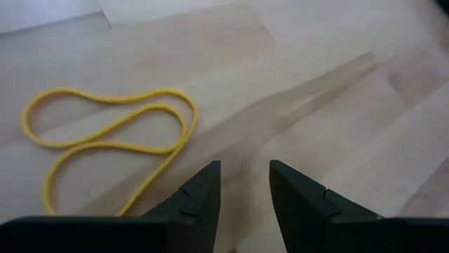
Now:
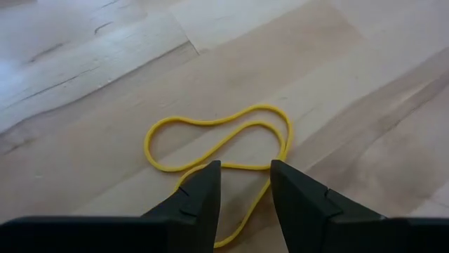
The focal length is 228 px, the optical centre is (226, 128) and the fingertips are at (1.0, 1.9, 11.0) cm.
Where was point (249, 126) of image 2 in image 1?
[152, 109]
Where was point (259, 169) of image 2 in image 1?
[157, 153]
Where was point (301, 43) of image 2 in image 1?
[219, 38]
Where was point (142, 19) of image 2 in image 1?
out of view
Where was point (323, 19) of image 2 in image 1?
[244, 20]
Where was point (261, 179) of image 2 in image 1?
[156, 162]
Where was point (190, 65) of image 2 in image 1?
[98, 37]
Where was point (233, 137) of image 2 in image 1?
[134, 118]
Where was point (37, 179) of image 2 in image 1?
out of view
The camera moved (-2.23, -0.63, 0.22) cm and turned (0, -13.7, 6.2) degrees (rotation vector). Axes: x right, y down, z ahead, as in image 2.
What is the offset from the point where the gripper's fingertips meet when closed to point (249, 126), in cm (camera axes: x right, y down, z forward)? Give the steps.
Match in image 1: (152, 109)
Lens distortion: small
With the camera's turn undone = (152, 109) rotated by (0, 13.7, -6.2) degrees = (207, 115)
Disparity in x = 207 - 249 = -42 px
Pixels from centre = 207 - 226 = -19 px
Depth = (focal length × move right - pixels from centre × move ahead) / disparity = (228 × (-2.23) - (-19) × 0.22) / (-42) = (-508.44 - (-4.18)) / (-42) = -504.26 / (-42) = 12.0 cm
Right of the camera = (x - centre x) × depth / focal length = (249 - 226) × 12.0 / 228 = 1.2 cm
Down from the camera = (y - centre y) × depth / focal length = (126 - 128) × 12.0 / 228 = -0.1 cm
From the fingertips = (right, down, depth) - fingertips = (1.2, -0.1, 12.0) - (1.0, 1.9, 11.0) = (0.2, -2.0, 1.0) cm
Would closing now pinch that exact spot? no
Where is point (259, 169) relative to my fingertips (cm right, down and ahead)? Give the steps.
Match in image 1: (157, 153)
Lens distortion: small
With the camera's turn undone = (157, 153) rotated by (0, 13.7, -6.2) degrees = (216, 156)
Disparity in x = 216 - 259 = -43 px
Pixels from centre = 216 - 226 = -10 px
Depth = (focal length × move right - pixels from centre × move ahead) / disparity = (228 × (-2.23) - (-10) × 0.22) / (-43) = (-508.44 - (-2.2)) / (-43) = -506.24 / (-43) = 11.8 cm
Right of the camera = (x - centre x) × depth / focal length = (259 - 226) × 11.8 / 228 = 1.7 cm
Down from the camera = (y - centre y) × depth / focal length = (169 - 128) × 11.8 / 228 = 2.1 cm
From the fingertips = (right, down, depth) - fingertips = (1.7, 2.1, 11.8) - (1.0, 1.9, 11.0) = (0.7, 0.2, 0.8) cm
Would closing now pinch that exact spot? maybe
